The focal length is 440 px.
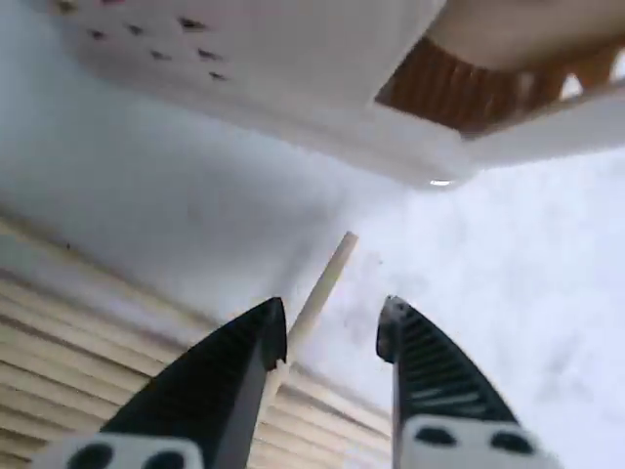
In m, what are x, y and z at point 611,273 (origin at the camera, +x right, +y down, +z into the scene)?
(0.101, 0.013, 0.154)

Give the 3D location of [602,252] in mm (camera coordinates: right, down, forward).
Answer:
(97, 6, 153)

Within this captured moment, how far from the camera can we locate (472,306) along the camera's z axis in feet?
0.503

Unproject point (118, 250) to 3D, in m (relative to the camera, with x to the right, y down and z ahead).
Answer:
(-0.067, 0.005, 0.146)

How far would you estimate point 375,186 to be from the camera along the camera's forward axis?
148mm

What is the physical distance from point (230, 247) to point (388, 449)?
0.296 feet

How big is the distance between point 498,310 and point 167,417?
11.5 centimetres

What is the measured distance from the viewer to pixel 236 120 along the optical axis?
5.66 inches

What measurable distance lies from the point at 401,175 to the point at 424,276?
35mm

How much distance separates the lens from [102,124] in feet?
0.466

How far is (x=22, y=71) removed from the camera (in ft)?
0.461

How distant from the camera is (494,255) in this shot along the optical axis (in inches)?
5.96

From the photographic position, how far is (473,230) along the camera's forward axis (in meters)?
0.150

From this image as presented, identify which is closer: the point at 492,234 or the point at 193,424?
the point at 193,424

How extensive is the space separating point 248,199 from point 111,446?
0.086 m

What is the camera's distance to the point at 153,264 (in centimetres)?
14.6

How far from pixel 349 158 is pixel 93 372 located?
0.371ft

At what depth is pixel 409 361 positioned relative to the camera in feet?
0.330

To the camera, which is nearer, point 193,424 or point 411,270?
point 193,424
